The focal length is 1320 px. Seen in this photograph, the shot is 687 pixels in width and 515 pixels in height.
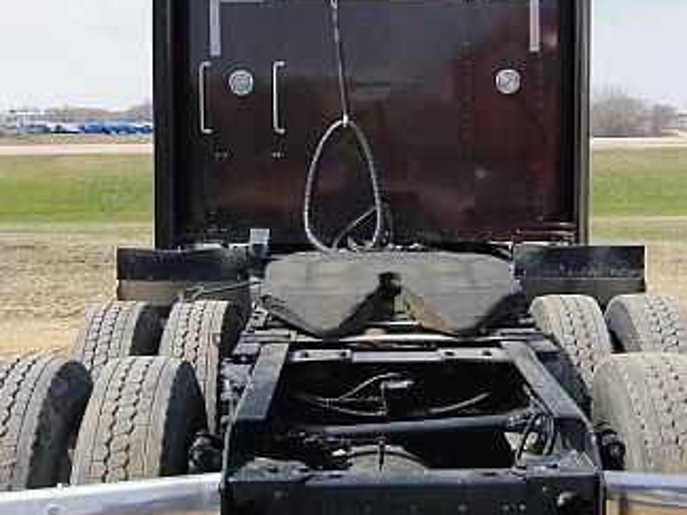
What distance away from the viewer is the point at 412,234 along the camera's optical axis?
7.35 m

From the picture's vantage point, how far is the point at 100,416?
3.92 meters

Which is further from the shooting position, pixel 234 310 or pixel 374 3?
pixel 374 3

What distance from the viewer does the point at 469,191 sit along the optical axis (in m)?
7.34

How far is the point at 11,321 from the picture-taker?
13.4 m

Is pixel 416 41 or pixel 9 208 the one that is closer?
pixel 416 41

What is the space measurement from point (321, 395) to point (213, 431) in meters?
0.63

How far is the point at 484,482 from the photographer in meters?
3.35

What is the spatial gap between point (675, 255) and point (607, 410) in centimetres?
1553

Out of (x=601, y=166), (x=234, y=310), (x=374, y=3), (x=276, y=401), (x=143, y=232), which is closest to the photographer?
(x=276, y=401)

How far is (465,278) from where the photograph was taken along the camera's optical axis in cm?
502

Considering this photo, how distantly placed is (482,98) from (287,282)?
2661 millimetres

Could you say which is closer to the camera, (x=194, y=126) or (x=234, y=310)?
(x=234, y=310)

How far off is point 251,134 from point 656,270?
1135 cm

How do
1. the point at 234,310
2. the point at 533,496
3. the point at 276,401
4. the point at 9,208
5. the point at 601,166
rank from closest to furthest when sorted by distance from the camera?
1. the point at 533,496
2. the point at 276,401
3. the point at 234,310
4. the point at 9,208
5. the point at 601,166

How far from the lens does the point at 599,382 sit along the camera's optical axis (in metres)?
4.31

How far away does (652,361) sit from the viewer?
4214 mm

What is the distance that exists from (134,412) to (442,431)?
91 cm

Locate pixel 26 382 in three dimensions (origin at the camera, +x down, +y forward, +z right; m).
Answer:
(0.38, 4.03, -0.96)

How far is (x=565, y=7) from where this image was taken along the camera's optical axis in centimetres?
718

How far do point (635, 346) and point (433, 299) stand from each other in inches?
56.1

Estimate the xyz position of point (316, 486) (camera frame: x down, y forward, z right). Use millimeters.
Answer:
(576, 3333, -66)

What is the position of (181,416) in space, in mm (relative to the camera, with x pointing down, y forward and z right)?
(477, 3977, -487)
